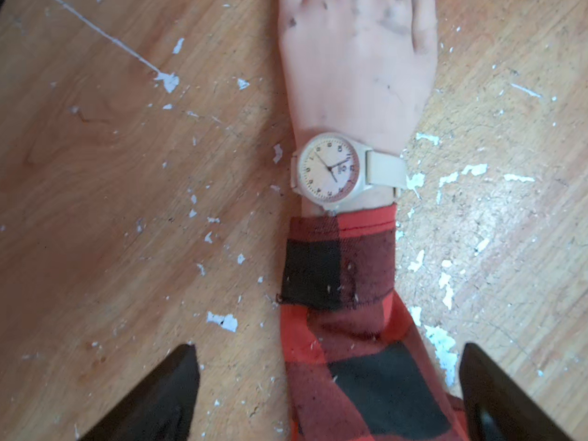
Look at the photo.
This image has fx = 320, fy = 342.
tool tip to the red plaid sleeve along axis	1.9 centimetres
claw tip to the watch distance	7.4 centimetres
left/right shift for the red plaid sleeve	Right 2.2 centimetres
